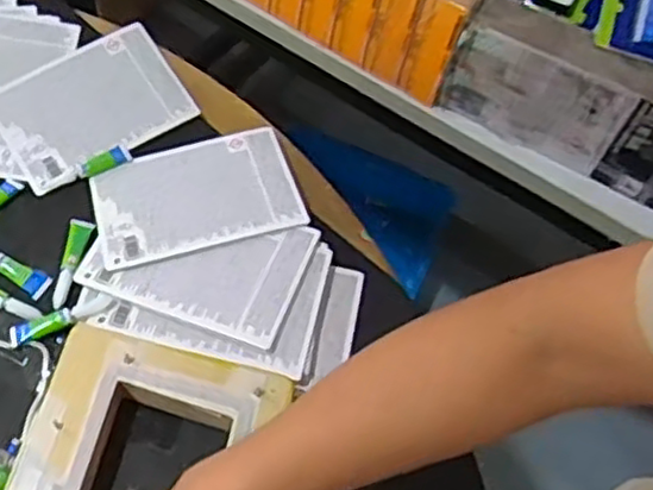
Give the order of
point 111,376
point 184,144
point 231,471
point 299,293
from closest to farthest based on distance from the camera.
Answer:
point 231,471 → point 111,376 → point 299,293 → point 184,144

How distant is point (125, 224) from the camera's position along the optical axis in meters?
0.647

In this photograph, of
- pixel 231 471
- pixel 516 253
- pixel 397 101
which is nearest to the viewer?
pixel 231 471

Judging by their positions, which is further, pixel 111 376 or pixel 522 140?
pixel 522 140

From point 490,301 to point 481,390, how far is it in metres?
0.046

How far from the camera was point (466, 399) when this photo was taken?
1.414 feet

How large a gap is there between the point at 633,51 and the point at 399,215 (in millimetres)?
927

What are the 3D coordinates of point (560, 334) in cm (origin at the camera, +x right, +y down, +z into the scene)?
(10.9, 4.2, 40.8)

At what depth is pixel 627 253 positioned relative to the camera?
0.413 m

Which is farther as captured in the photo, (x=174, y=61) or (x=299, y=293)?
(x=174, y=61)

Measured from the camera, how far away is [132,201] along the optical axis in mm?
658

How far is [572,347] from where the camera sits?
0.408 meters

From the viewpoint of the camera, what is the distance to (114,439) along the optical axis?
1.874 feet

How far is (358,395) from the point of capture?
0.442 m

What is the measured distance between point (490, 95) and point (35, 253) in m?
0.413

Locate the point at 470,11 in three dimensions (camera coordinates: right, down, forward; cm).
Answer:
(11.6, -19.3, 67.5)

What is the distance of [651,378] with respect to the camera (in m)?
0.398

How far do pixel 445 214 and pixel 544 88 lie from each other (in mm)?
913

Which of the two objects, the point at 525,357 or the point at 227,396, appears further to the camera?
the point at 227,396

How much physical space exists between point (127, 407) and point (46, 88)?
0.303 metres

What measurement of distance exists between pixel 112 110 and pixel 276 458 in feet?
1.286

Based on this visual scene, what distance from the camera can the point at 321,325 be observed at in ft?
2.057

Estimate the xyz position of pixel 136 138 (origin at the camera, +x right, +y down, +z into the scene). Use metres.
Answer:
(-0.173, -0.096, 0.703)
